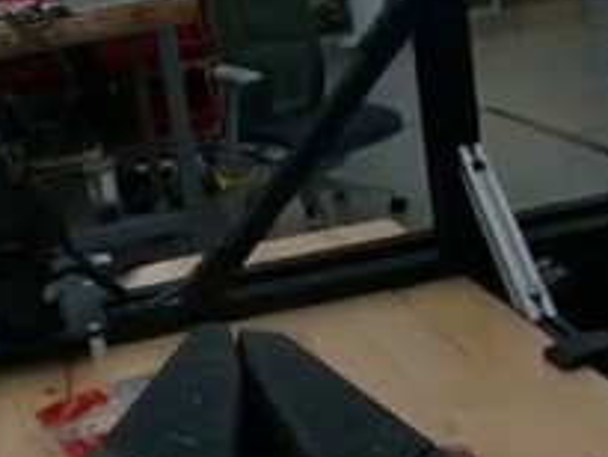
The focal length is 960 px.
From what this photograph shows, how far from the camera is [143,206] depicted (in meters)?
3.37

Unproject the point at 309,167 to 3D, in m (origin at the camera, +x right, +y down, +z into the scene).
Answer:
(0.001, -0.051, 0.817)

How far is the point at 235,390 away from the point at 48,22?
108.78 inches

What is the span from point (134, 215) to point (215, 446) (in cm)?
329.5

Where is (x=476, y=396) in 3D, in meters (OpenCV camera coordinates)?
(0.106, 0.106, 0.635)

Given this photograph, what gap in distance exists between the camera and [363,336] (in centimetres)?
74.3

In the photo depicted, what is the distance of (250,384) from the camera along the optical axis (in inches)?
3.49

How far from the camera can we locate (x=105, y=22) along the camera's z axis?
8.716 ft

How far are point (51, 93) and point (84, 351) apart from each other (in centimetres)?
255.4

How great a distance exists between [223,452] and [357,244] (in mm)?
816

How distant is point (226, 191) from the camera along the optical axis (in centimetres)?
340.9

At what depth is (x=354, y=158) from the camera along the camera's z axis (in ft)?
11.61

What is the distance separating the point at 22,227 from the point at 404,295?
318 mm

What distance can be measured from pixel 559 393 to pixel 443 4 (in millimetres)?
320

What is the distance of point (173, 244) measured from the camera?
3.21 metres

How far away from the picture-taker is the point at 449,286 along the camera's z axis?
2.709ft

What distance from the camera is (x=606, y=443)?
1.857ft

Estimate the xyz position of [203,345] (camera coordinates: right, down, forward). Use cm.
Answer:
(-1.1, 1.2, 9.9)
